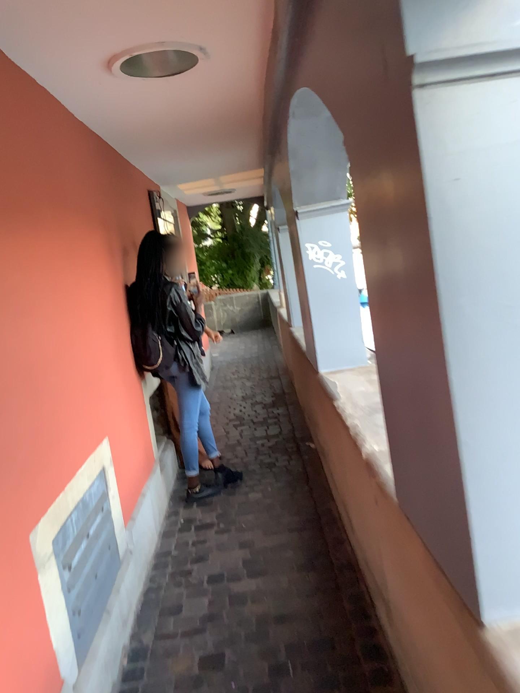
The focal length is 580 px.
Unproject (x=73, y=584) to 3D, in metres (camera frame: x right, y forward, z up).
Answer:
(-0.60, 1.85, -0.79)

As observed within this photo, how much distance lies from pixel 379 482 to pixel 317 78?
49.2 inches

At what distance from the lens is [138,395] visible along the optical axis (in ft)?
10.5

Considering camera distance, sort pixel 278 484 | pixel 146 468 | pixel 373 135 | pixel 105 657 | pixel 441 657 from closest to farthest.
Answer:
pixel 373 135, pixel 441 657, pixel 105 657, pixel 146 468, pixel 278 484

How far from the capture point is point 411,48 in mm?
868

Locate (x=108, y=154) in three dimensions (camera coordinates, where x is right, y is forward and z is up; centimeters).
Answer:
(-87, 332, 107)

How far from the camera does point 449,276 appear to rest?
919mm

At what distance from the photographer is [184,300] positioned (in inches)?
135

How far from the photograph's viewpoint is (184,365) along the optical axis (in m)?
3.32

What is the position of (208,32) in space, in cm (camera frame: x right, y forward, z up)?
(-17, 200, 107)

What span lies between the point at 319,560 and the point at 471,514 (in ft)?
6.17

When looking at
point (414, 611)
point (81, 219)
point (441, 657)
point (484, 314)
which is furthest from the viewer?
point (81, 219)

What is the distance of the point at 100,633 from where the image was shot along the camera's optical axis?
201 cm

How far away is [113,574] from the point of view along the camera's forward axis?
2.27 meters

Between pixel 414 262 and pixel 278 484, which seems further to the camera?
pixel 278 484

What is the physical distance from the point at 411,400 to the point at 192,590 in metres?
1.77

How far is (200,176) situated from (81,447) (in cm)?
337

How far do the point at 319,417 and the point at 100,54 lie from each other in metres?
2.27

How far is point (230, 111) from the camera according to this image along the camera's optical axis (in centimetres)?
293

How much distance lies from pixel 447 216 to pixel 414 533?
2.84ft

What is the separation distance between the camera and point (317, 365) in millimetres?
3434

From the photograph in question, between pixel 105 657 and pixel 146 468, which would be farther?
pixel 146 468
